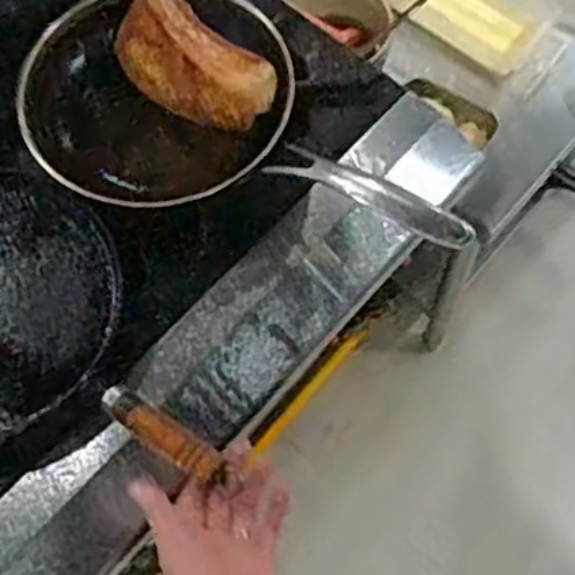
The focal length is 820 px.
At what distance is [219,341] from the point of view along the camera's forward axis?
0.73m

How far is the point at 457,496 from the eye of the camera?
54.50 inches

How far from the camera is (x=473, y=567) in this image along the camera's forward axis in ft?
4.45

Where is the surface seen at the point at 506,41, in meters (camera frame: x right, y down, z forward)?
(0.293, -0.330, 1.075)

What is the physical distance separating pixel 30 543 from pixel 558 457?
1022 millimetres

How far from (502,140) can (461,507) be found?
2.210 ft

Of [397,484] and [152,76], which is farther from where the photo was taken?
[397,484]

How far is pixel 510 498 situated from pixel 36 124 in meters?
1.03

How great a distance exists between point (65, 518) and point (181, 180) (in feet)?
1.03

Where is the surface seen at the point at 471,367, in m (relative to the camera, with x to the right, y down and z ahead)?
(0.325, 0.142, 1.429)

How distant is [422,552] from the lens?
1361mm

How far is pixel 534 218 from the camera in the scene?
4.653ft

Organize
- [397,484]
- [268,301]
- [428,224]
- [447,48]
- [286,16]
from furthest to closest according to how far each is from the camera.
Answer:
[397,484] > [447,48] > [286,16] > [268,301] > [428,224]

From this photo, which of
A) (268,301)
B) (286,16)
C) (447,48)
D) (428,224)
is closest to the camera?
(428,224)

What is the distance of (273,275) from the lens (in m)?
0.75

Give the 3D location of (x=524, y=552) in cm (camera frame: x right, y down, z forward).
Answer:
(40.3, 45.0, 137.5)

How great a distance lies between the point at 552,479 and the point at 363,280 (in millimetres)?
832

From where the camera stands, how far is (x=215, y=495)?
641 mm

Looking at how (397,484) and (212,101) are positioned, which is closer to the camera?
(212,101)

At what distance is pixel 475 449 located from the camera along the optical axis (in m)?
1.41

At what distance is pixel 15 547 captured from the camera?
0.66m

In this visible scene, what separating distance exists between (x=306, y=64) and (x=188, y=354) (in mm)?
325

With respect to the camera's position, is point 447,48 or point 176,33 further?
point 447,48
